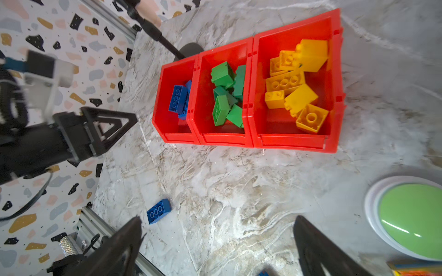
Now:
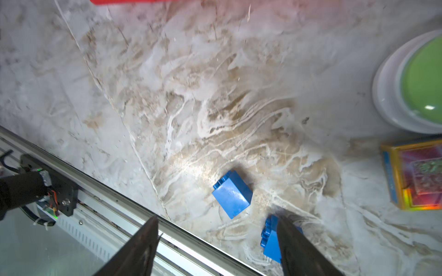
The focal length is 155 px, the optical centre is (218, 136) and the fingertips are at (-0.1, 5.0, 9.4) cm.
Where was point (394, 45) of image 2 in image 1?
[371, 180]
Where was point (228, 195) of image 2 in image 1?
out of view
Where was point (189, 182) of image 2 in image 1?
out of view
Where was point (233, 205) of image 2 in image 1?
out of view
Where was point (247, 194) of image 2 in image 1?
out of view
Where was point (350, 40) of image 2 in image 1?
[337, 174]
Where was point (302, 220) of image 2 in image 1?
out of view
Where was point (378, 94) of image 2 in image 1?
[367, 216]
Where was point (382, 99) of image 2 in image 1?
[370, 221]
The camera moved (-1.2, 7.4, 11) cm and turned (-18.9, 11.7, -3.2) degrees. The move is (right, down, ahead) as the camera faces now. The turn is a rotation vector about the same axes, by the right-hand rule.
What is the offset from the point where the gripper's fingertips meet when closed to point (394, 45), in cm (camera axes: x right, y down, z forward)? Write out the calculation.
Same point in image 1: (371, 180)
Lens distortion: small, but non-square pixels can throw off triangulation
Depth by eye ≈ 15.4 cm
Right of the camera ≈ 17.6 cm
Down from the camera ≈ -8.6 cm
From the fingertips = (right, down, depth) - fingertips = (17.6, -8.6, 15.4) - (-0.1, 5.0, 9.4) = (17.7, -13.6, 6.0) cm
Between the fingers? no
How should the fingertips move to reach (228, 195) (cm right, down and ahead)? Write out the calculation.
Same point in image 1: out of view, so can't triangulate
Depth by eye ≈ 18.8 cm
Right of the camera ≈ 1.3 cm
Down from the camera ≈ 6.7 cm
From the fingertips = (right, down, depth) - fingertips = (1.3, 6.7, 18.8) - (-0.1, 5.0, 9.4) = (1.4, 1.7, 9.4) cm
Between the fingers? no
